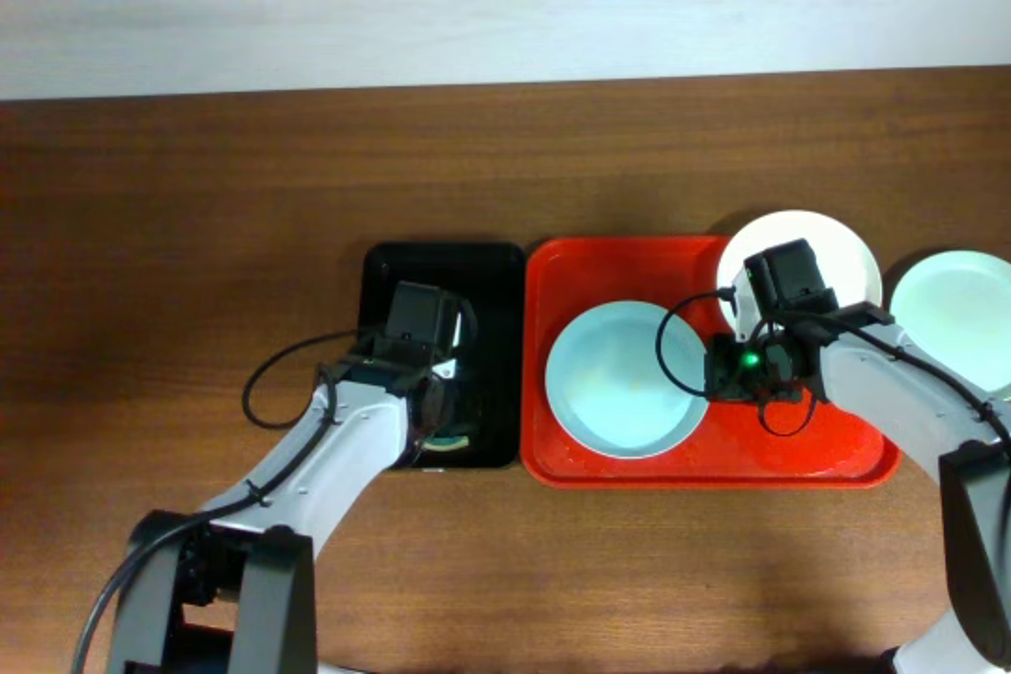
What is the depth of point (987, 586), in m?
0.467
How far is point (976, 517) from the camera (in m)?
0.460
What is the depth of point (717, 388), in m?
0.821
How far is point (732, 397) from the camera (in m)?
0.825
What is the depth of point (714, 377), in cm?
82.2
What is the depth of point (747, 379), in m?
0.811
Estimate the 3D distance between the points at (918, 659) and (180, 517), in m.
0.525
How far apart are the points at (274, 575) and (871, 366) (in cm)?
40.6
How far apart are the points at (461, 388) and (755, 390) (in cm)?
28.2
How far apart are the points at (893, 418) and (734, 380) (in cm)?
26.2
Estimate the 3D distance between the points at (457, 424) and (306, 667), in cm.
36.2
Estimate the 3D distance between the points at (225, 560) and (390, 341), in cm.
26.4
